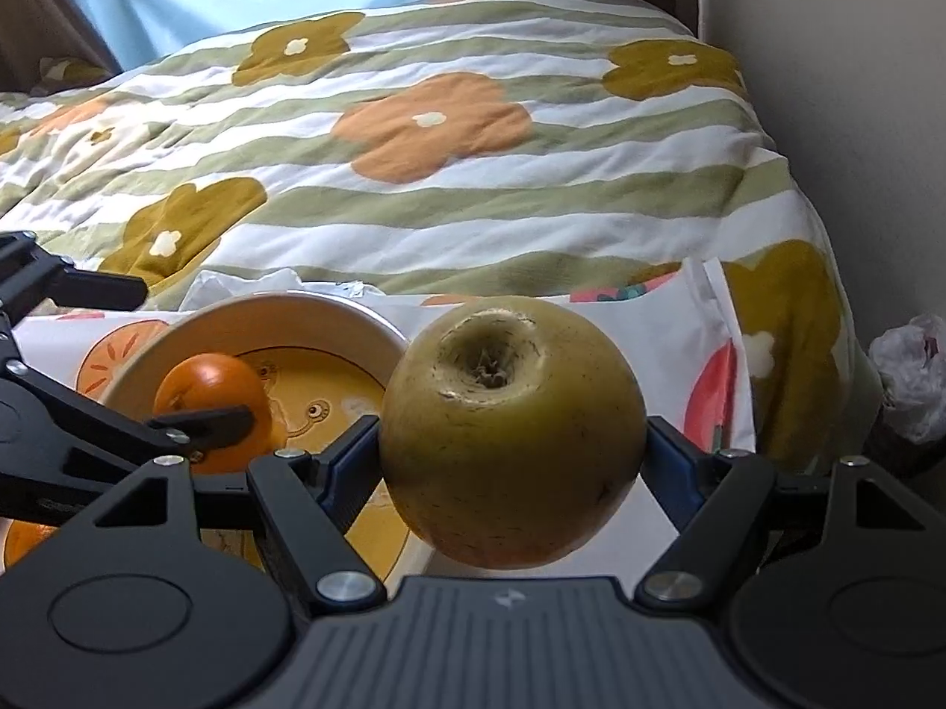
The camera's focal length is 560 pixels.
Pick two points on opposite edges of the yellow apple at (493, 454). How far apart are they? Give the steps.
Real size ~ 6.2 cm
Edge pixels: (433, 546), (584, 319)
Size in the image = sqrt((584 - 433)**2 + (546 - 319)**2) = 273 px
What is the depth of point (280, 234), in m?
0.624
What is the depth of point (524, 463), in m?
0.105
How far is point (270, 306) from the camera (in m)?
0.275
